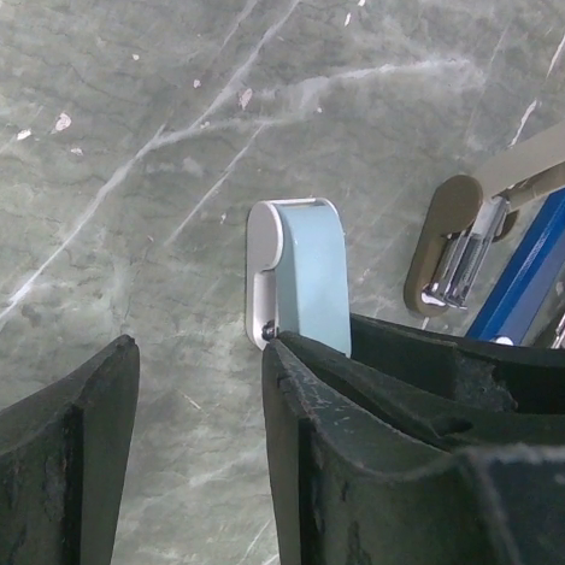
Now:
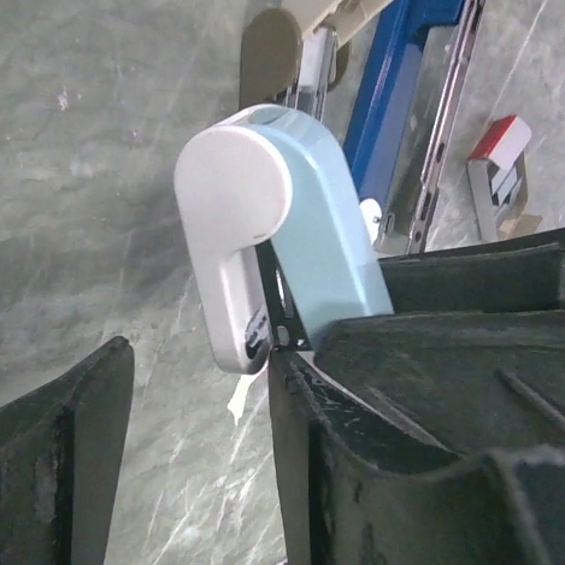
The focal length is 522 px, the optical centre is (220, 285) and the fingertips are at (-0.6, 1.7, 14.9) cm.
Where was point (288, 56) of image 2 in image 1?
[468, 209]
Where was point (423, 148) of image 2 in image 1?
[563, 310]
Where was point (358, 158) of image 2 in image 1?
[503, 304]
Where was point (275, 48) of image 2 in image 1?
[459, 202]
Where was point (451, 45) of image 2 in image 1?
out of view
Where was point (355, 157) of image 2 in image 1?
[500, 302]
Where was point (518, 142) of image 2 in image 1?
out of view
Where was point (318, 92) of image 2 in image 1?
[484, 240]
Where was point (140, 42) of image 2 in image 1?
[367, 176]
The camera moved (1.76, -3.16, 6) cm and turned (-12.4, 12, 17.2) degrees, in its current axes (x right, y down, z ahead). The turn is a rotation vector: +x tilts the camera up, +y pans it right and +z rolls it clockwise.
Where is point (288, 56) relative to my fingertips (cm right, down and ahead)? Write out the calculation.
Match in image 1: (468, 209)
Lens distortion: small, but the shift is too small to rely on once the turn is undone
Depth ≈ 16.1 cm
Right of the camera = (x − centre x) × depth ÷ focal length = (288 − 220) × 16.1 ÷ 522 = 2.1 cm
Down from the camera = (y − centre y) × depth ÷ focal length = (56 − 285) × 16.1 ÷ 522 = -7.1 cm
From the fingertips = (right, down, depth) − fingertips = (2.1, -7.1, 16.1) − (-0.6, 1.7, 14.9) = (2.7, -8.8, 1.2) cm
If I closed now, would that point be between the fingertips? no
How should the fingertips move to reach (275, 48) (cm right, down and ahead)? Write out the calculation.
Match in image 1: (459, 202)
Lens distortion: small, but the shift is too small to rely on once the turn is undone
Depth ≈ 16.5 cm
Right of the camera = (x − centre x) × depth ÷ focal length = (275 − 220) × 16.5 ÷ 522 = 1.7 cm
Down from the camera = (y − centre y) × depth ÷ focal length = (48 − 285) × 16.5 ÷ 522 = -7.5 cm
From the fingertips = (right, down, depth) − fingertips = (1.7, -7.5, 16.5) − (-0.6, 1.7, 14.9) = (2.3, -9.2, 1.6) cm
If I closed now, would that point be between the fingertips? no
